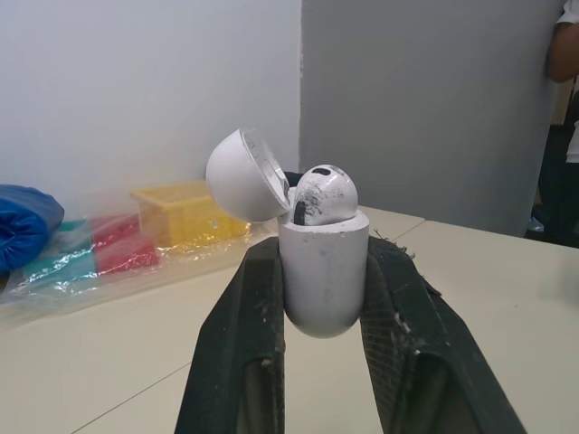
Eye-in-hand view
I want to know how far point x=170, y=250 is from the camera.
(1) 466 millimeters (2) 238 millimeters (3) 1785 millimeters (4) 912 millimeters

1

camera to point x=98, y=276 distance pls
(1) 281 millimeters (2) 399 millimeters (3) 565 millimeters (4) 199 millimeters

2

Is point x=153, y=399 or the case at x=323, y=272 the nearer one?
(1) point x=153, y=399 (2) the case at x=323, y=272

2

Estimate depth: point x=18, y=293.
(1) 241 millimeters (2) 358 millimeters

2

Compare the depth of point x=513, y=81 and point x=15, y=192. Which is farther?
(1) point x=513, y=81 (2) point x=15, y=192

1

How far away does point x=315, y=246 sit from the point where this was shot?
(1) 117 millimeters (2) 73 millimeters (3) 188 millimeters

2

